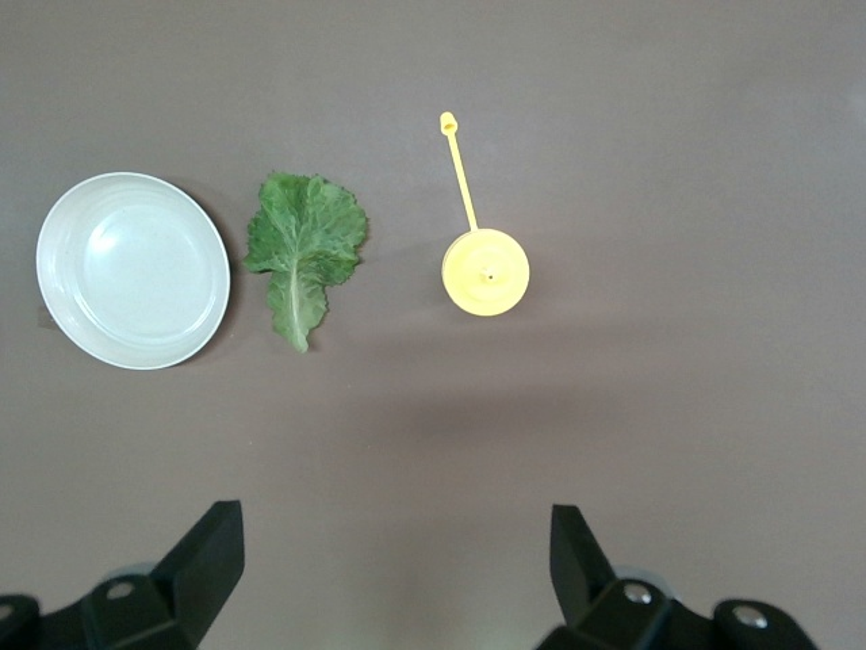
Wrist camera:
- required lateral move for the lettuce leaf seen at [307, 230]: left
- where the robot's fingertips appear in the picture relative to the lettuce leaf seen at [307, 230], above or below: below
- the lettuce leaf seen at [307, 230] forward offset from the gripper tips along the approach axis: 37.2 cm
